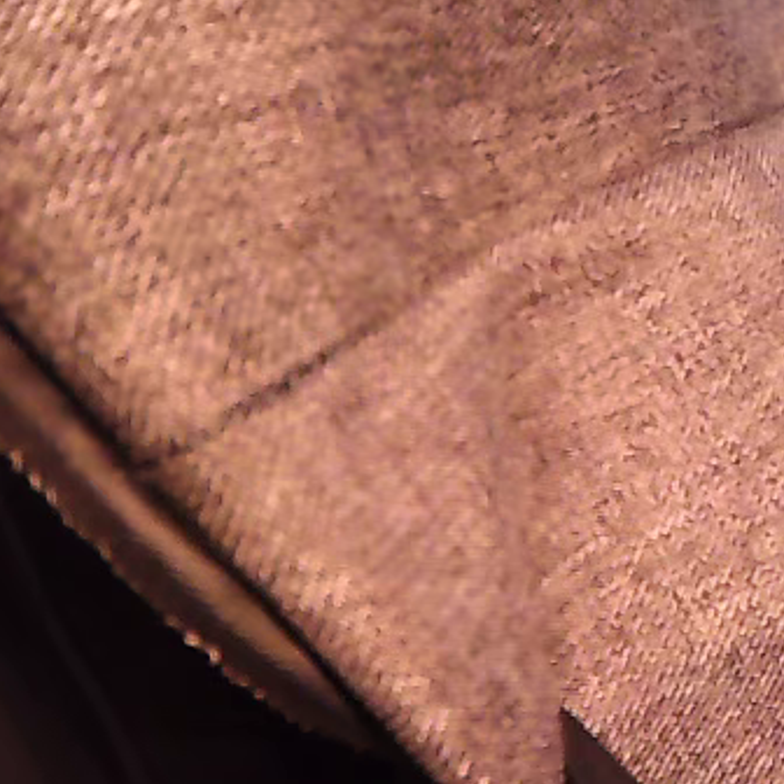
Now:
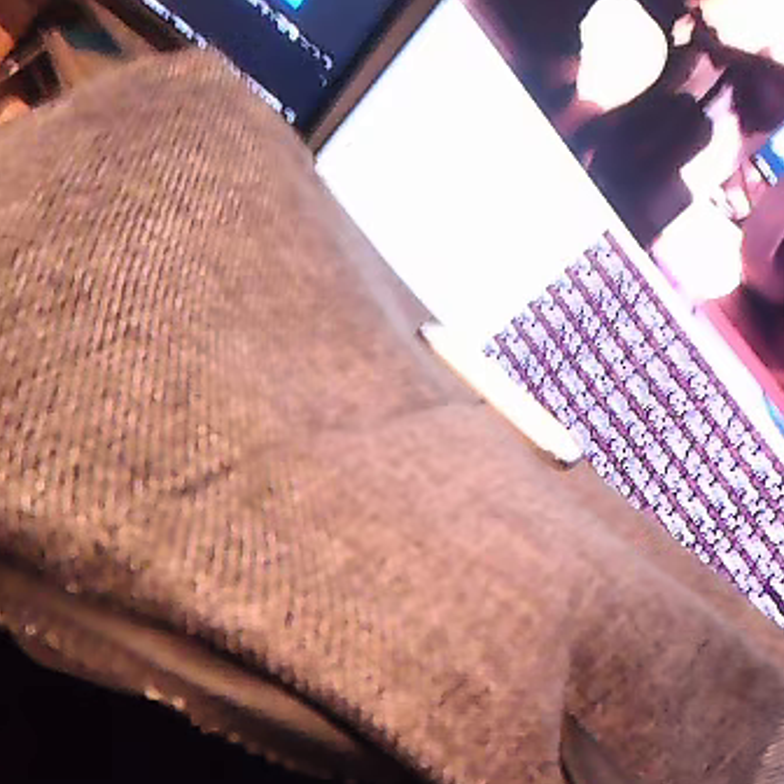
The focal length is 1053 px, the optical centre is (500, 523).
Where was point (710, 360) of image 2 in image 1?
out of view
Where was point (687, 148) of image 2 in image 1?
out of view
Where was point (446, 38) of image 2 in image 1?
out of view
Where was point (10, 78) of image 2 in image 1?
out of view
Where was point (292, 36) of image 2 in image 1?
out of view
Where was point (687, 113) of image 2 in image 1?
out of view
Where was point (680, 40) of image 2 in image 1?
out of view
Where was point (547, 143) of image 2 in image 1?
out of view
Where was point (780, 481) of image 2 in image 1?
out of view
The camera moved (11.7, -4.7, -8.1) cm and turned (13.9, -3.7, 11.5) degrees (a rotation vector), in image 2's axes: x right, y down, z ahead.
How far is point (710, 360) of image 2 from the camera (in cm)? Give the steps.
In image 1: out of view, so can't triangulate
Depth by eye ≈ 56.9 cm
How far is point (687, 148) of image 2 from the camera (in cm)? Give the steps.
In image 1: out of view, so can't triangulate
Depth by eye ≈ 54.9 cm
